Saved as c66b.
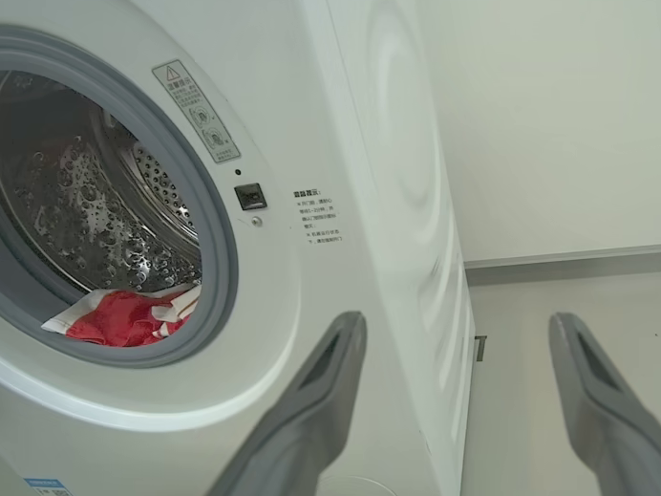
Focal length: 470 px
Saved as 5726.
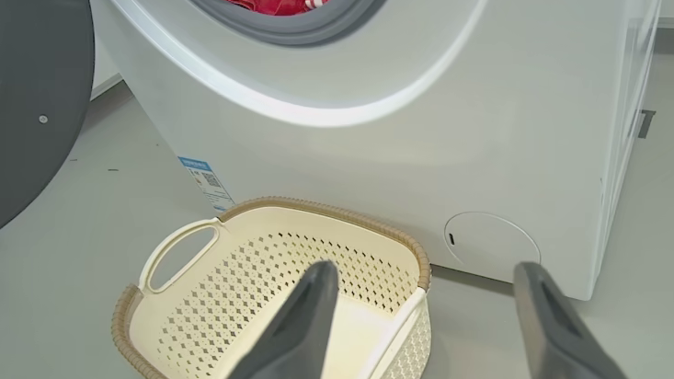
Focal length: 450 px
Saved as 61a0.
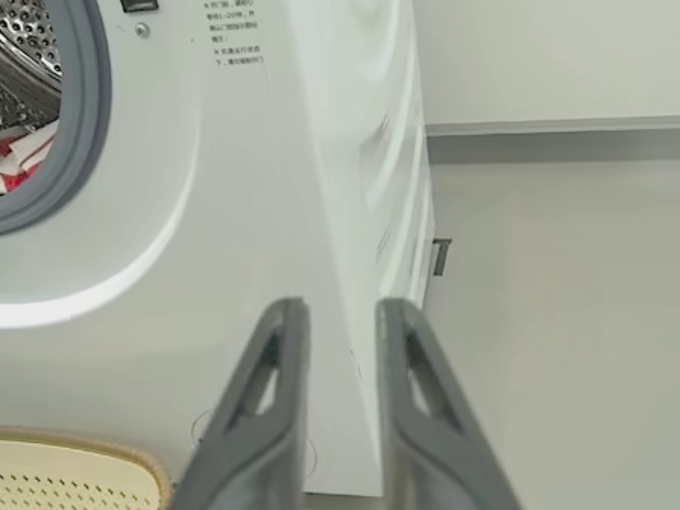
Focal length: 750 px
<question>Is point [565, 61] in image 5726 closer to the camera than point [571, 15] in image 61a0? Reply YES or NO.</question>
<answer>YES</answer>
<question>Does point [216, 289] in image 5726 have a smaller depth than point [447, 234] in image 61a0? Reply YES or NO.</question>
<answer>YES</answer>
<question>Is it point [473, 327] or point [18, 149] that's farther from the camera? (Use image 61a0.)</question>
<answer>point [473, 327]</answer>
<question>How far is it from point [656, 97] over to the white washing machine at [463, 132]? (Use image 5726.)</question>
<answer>roughly 55.4 centimeters</answer>
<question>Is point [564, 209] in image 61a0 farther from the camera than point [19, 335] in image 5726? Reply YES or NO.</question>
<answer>YES</answer>
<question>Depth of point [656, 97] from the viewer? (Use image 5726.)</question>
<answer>roughly 73.4 centimeters</answer>
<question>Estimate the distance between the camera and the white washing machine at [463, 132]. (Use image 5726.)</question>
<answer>roughly 40.4 centimeters</answer>
